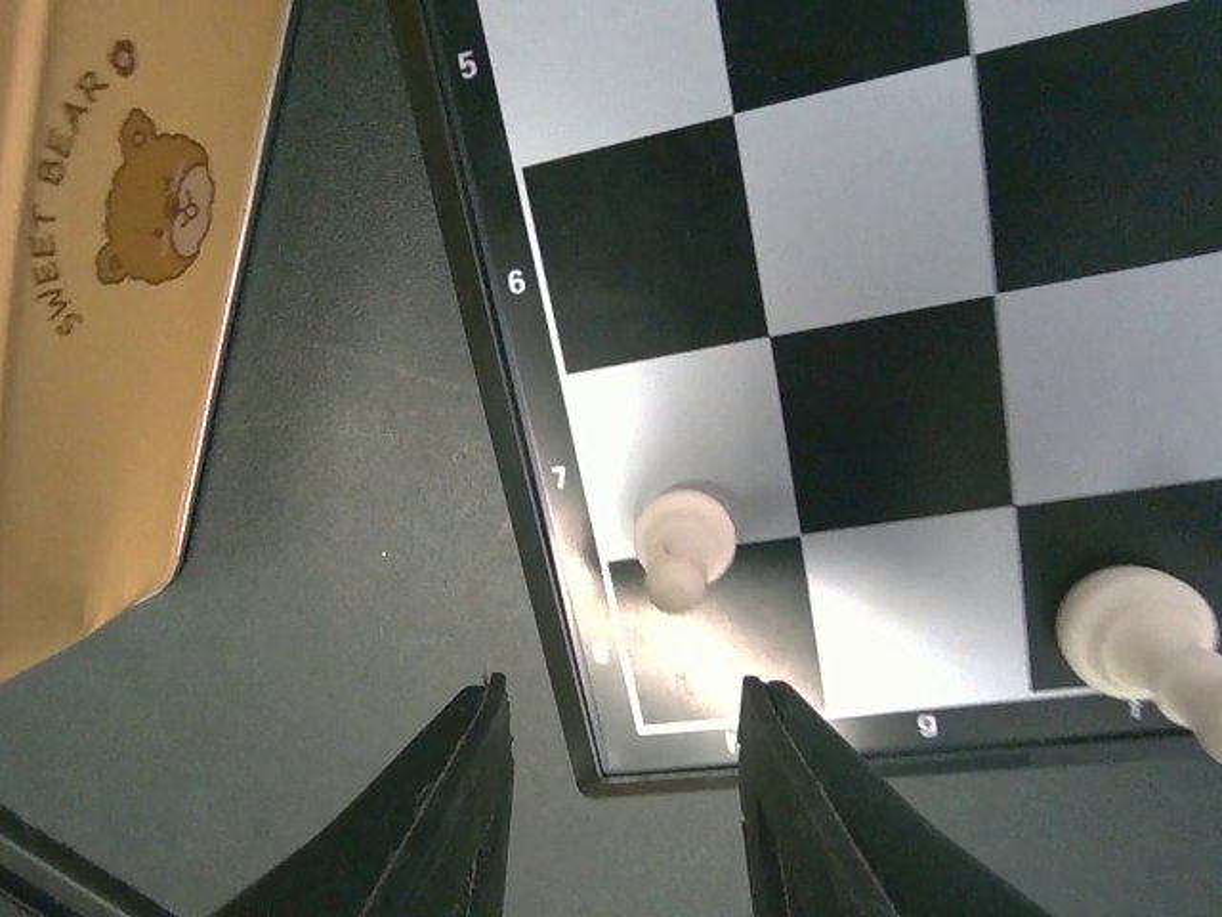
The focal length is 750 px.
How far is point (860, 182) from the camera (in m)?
0.104
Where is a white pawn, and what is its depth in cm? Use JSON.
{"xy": [1135, 629], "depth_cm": 10.2}
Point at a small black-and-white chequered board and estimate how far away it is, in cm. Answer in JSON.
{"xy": [863, 266], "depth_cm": 10.6}
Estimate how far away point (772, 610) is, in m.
0.122
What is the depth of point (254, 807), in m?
0.171
